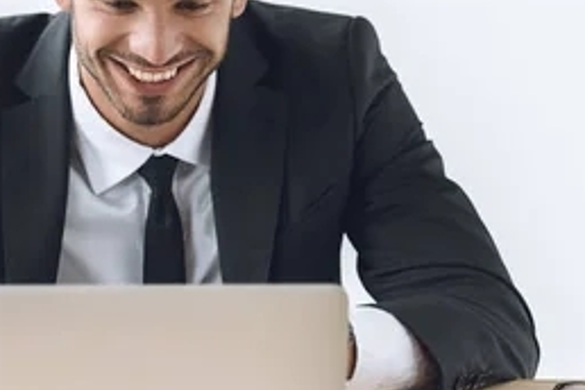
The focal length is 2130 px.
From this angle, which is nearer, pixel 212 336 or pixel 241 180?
pixel 212 336

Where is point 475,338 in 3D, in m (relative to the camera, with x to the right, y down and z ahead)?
(0.21, 0.17, 2.52)

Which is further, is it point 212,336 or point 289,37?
point 289,37

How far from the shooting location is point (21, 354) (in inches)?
78.6

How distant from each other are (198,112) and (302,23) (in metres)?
0.23

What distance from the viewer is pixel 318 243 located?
116 inches

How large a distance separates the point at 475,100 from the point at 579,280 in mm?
431

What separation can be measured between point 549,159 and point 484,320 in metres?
1.93

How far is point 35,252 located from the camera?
2.87 metres

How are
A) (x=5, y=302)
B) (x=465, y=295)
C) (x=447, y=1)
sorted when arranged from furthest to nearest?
(x=447, y=1)
(x=465, y=295)
(x=5, y=302)

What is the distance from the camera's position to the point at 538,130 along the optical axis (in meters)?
4.49

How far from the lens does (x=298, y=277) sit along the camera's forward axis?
2962mm

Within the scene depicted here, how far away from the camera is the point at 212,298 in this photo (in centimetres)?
200

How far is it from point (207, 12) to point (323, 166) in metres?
0.32

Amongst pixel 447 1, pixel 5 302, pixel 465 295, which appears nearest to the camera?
pixel 5 302

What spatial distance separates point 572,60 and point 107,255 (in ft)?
5.96

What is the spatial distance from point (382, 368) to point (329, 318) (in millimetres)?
399

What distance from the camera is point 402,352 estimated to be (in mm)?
2416

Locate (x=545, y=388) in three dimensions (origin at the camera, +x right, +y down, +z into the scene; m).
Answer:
(0.29, 0.23, 2.51)

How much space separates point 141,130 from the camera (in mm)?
2897

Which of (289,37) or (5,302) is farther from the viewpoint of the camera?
(289,37)

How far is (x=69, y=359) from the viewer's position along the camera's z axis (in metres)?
2.00

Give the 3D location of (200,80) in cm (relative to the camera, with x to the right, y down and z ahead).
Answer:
(-12, -15, 282)
